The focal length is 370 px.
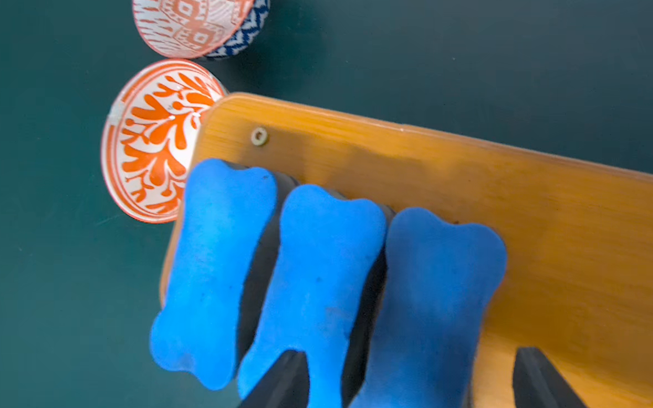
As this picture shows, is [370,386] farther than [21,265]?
No

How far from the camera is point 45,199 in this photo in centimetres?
43.6

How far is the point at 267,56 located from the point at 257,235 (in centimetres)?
25.0

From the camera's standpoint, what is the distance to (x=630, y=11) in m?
0.223

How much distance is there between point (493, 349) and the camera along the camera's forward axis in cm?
12.1

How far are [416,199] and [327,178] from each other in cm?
3.7

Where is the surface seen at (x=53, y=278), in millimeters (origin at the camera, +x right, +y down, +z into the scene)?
(-255, 63, 421)

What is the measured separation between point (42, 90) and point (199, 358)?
440mm

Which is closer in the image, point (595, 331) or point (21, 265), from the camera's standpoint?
point (595, 331)

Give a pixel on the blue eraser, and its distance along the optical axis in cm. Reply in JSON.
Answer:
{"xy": [427, 328], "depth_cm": 10.3}

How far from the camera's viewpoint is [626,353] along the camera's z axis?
4.19 inches

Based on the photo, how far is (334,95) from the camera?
1.029 ft

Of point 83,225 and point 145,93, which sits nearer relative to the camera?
point 145,93

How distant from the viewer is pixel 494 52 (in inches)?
10.27

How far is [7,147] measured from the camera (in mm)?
467

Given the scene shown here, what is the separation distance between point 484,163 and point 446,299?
51 mm

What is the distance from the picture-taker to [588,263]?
0.366 ft

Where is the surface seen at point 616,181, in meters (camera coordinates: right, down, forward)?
(0.097, -0.007, 0.109)
